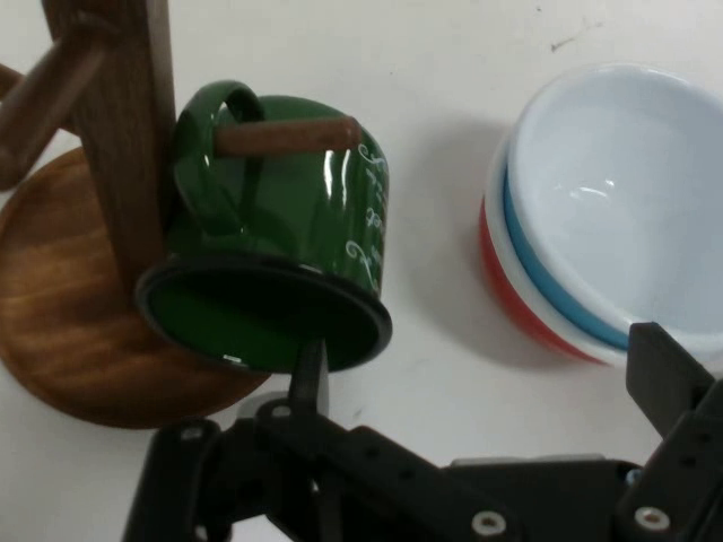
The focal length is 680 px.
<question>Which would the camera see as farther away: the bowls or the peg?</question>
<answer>bowls</answer>
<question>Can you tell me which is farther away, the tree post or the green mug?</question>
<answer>green mug</answer>
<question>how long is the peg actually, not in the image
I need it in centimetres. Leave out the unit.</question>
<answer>4.4</answer>
